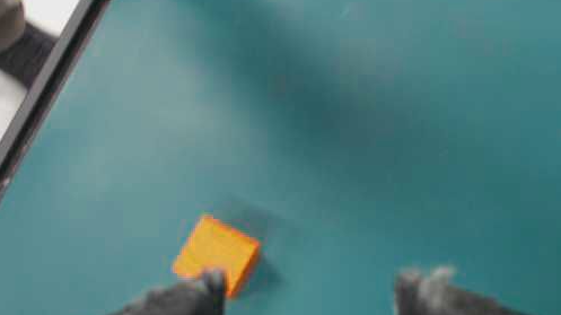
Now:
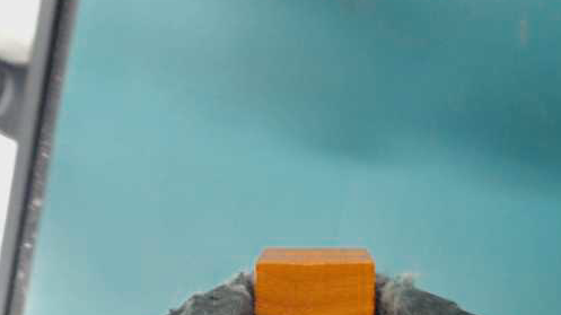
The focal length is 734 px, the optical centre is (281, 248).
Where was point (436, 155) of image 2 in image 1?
[323, 198]
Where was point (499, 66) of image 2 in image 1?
[377, 145]
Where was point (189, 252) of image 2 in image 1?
[120, 235]
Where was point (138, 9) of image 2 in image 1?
[130, 52]
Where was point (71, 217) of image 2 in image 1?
[32, 190]
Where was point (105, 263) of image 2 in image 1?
[49, 232]
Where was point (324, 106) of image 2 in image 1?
[250, 147]
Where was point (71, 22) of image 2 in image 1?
[76, 52]
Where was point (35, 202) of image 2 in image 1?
[2, 181]
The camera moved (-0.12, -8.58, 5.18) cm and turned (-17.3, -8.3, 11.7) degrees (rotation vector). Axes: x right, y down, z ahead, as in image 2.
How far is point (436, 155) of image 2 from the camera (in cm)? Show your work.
In image 1: (323, 198)
Lens distortion: small
Corrected for the turn = (323, 198) rotated by (17.3, 8.3, -11.7) degrees = (402, -59)
Parallax in y = -59 - 155 = -214 px
Pixels from centre = -59 - 248 = -307 px
Depth = (focal length × move down - pixels from centre × move ahead) / parallax = (734 × (-8.58) - (-307) × 5.18) / (-214) = (-6297.72 - (-1590.26)) / (-214) = -4707.46 / (-214) = 22.0 cm
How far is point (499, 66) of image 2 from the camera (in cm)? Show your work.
In image 1: (377, 145)
Lens distortion: small
Corrected for the turn = (377, 145) rotated by (17.3, 8.3, -11.7) degrees = (453, -137)
Parallax in y = -137 - 66 = -203 px
Pixels from centre = -137 - 248 = -385 px
Depth = (focal length × move down - pixels from centre × move ahead) / parallax = (734 × (-8.58) - (-385) × 5.18) / (-203) = (-6297.72 - (-1994.3)) / (-203) = -4303.42 / (-203) = 21.2 cm
